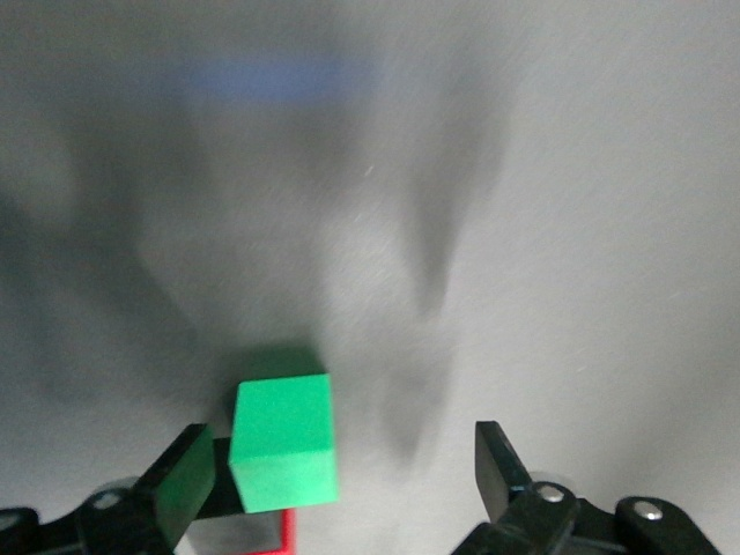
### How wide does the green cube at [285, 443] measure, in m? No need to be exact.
0.03 meters

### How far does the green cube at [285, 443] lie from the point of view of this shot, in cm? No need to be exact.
14 centimeters

